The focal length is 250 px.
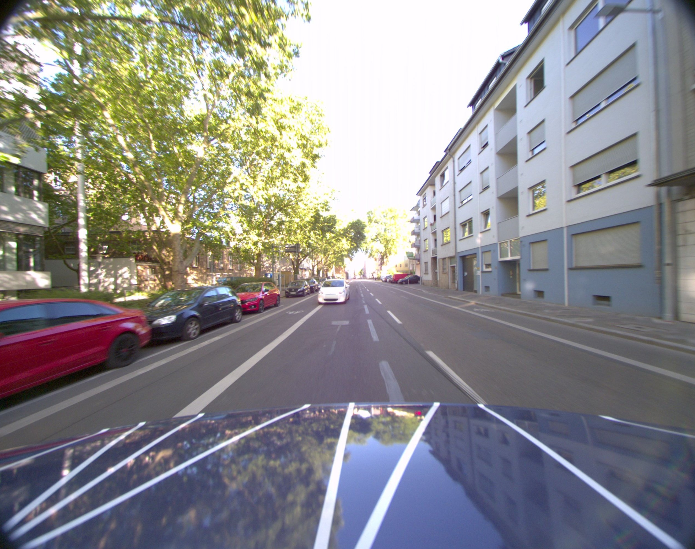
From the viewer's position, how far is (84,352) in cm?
421

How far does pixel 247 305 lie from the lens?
1141cm

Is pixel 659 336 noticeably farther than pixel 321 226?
No

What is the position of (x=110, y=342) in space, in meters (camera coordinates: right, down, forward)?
(-4.31, 1.24, 4.64)

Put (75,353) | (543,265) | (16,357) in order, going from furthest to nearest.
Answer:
(543,265), (75,353), (16,357)

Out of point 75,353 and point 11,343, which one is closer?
point 11,343

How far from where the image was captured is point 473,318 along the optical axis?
31.5 ft

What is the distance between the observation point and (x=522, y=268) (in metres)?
13.1

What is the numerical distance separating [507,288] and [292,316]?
13118 millimetres

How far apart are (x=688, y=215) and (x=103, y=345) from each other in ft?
45.0

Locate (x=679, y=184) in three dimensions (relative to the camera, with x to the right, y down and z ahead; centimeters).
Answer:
(796, -216, 586)

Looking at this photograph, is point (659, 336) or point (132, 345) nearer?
point (132, 345)

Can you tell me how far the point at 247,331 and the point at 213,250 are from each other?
32.3 metres

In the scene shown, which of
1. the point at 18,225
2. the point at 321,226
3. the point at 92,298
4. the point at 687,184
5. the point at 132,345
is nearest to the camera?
the point at 132,345

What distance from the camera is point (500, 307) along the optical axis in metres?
11.9

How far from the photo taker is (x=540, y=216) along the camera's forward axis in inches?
460

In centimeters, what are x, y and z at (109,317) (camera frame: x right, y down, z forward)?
(-454, 83, 488)

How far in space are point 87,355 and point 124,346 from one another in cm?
70

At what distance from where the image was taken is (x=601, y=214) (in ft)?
28.6

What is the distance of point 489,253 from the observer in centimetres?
1659

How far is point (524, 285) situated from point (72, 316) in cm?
1639

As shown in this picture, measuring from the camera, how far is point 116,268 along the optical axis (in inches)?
1064

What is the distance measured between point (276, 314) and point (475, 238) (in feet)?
49.2
